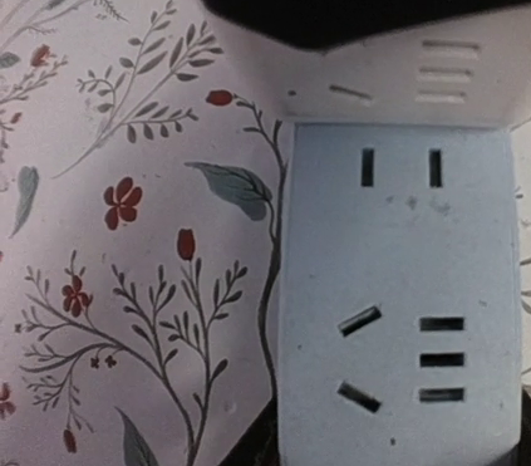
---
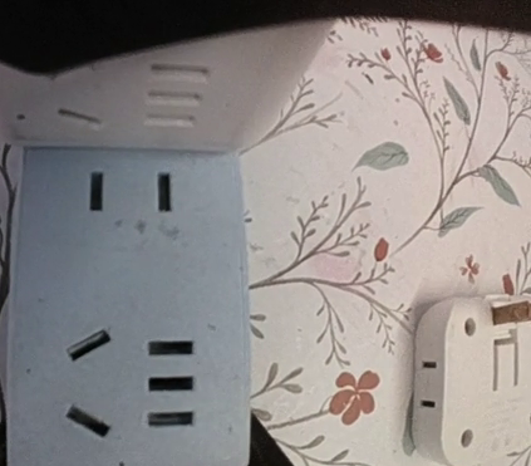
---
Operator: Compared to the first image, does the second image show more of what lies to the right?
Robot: yes
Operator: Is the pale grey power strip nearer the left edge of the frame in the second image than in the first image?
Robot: yes
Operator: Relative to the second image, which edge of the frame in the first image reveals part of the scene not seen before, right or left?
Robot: left
